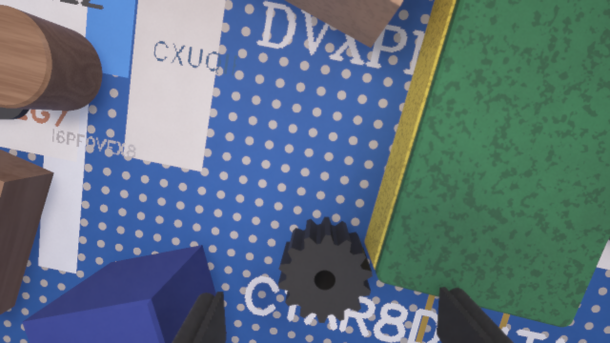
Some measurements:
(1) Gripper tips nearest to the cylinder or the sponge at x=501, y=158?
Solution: The sponge
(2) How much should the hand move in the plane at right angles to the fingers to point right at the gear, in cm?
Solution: Left by 0.1 cm, up by 1.1 cm
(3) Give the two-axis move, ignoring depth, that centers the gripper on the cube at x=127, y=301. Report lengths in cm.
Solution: Left by 6.9 cm, up by 0.4 cm
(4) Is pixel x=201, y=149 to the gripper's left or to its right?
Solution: Left
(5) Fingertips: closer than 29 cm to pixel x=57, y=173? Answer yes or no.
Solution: Yes
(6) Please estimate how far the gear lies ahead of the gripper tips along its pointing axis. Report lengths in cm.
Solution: 1.9 cm
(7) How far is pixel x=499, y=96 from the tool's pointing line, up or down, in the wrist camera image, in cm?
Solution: Up by 7.2 cm
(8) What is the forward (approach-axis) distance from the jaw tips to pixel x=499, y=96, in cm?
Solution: 0.6 cm
